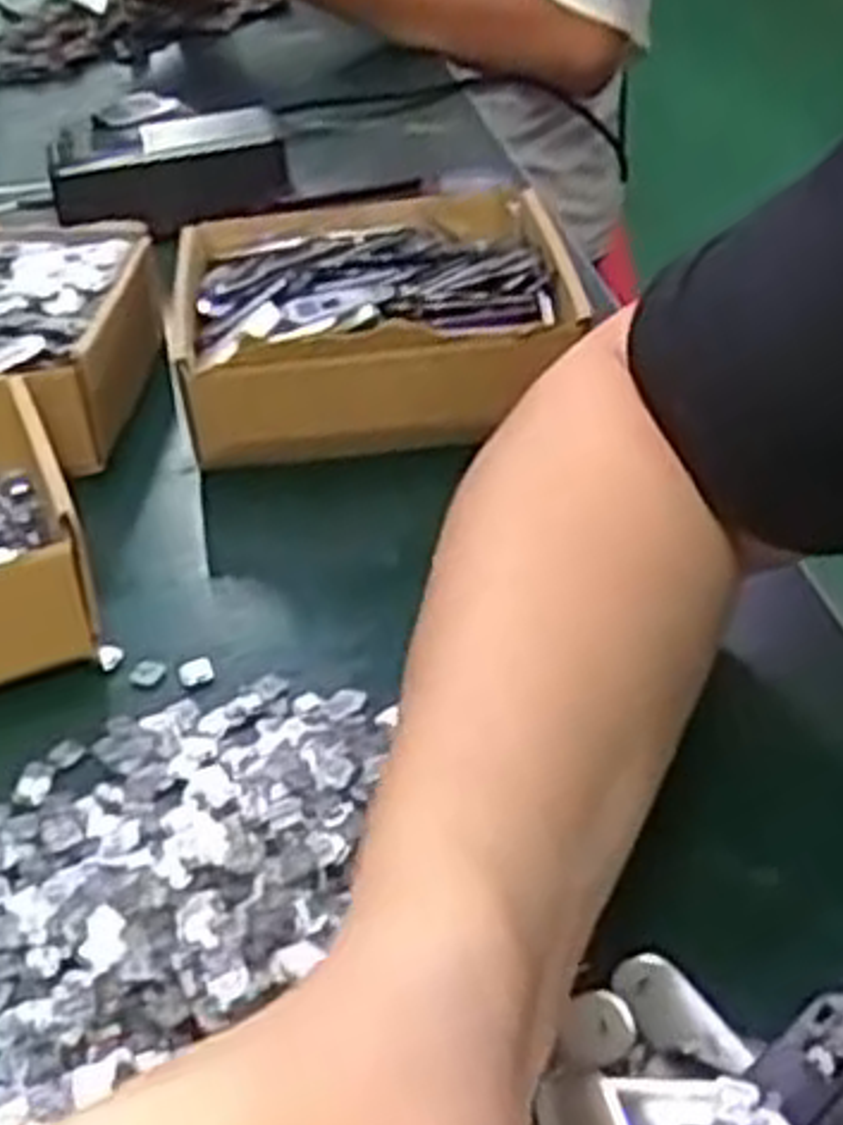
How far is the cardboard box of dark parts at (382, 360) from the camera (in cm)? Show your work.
Edges: (167, 357), (597, 310)
Real size ≈ 19.4 cm
Size in pixels = √((597 − 167)² + (357 − 310)²) = 433 px
Focal length ≈ 1440 px
Depth = focal length × real size ÷ size in pixels = 1440 × 19.4 ÷ 433 = 64.5 cm
